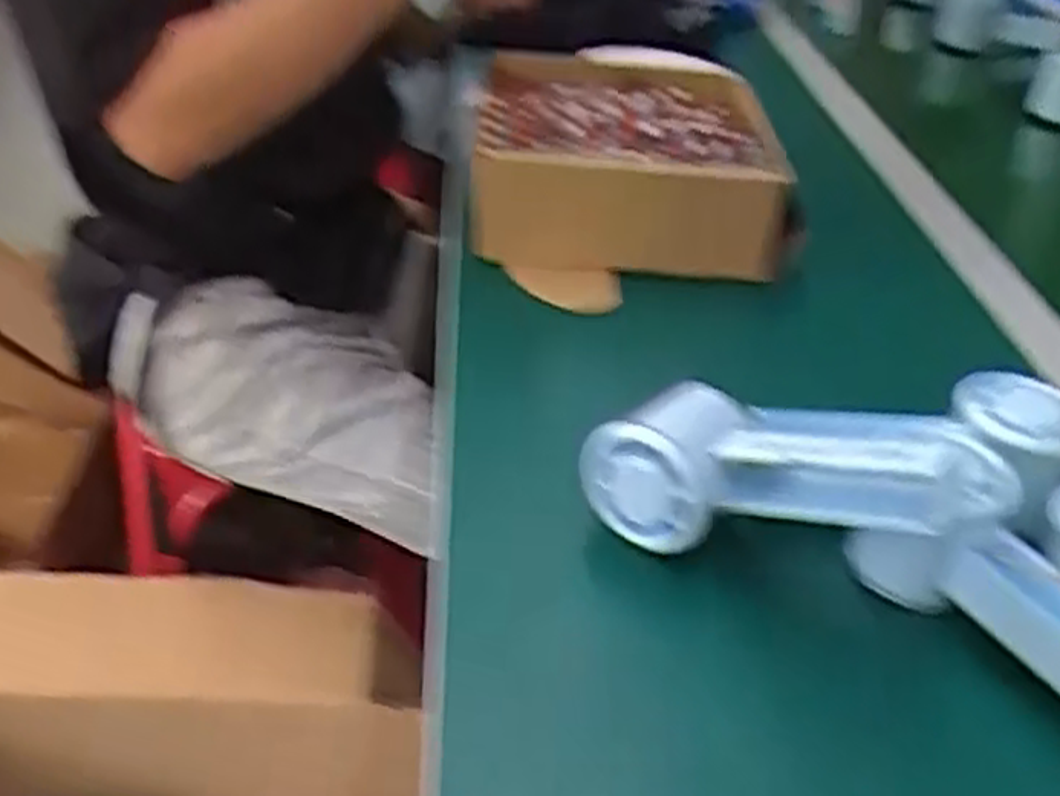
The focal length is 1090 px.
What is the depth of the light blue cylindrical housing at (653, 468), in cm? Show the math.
Edge pixels: (696, 380), (639, 547)
Real size ≈ 7.8 cm
Size in the image = √((696 - 639)² + (547 - 380)²) = 176 px
Distance = focal length · real size / size in the image = 1090 · 7.8 / 176 = 48.3 cm
